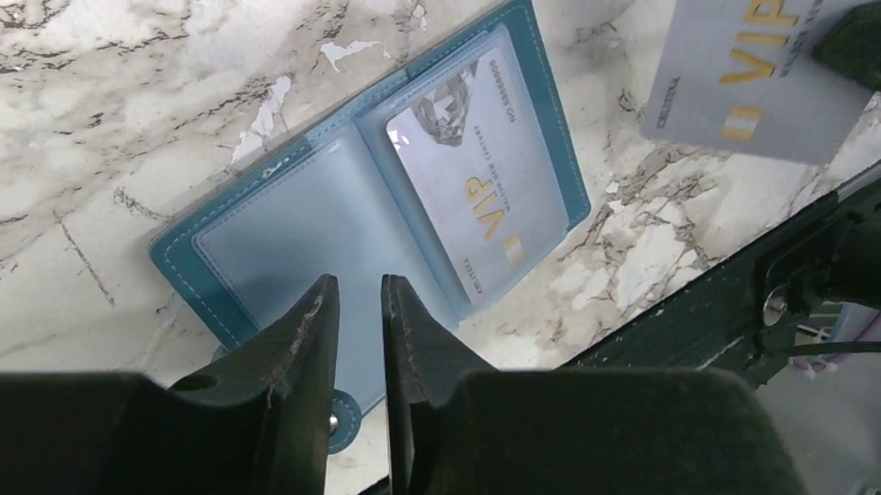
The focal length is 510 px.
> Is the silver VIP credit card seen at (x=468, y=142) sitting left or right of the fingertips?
right
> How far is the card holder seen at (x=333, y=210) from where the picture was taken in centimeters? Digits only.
16.8
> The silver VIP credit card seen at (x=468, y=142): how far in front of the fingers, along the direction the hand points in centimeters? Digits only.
5.7
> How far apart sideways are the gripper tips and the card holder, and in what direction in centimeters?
left: 1.1
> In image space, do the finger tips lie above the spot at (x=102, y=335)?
yes
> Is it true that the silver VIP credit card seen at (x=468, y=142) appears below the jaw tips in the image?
no
